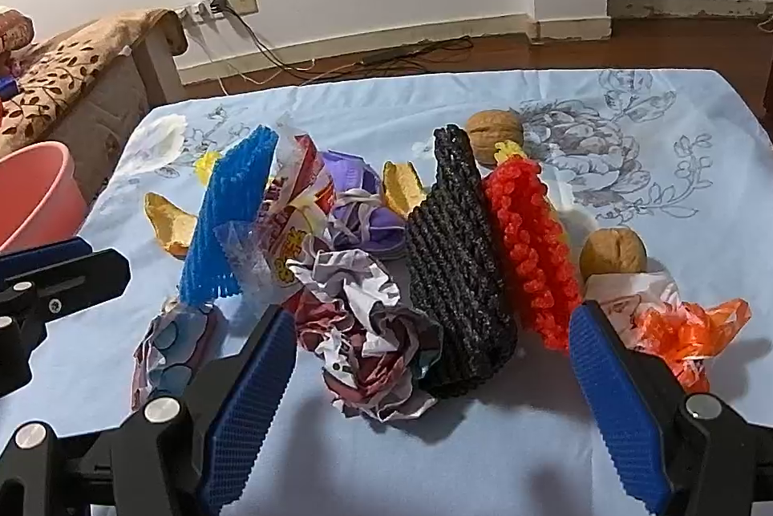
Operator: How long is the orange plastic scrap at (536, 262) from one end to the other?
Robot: Probably 6.5 centimetres.
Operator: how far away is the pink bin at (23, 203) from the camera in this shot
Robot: The pink bin at (23, 203) sits about 38.8 centimetres away.
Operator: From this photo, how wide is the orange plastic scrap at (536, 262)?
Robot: Around 2.2 centimetres, I'd say.
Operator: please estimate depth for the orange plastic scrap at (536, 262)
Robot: I'd estimate 15.8 centimetres.
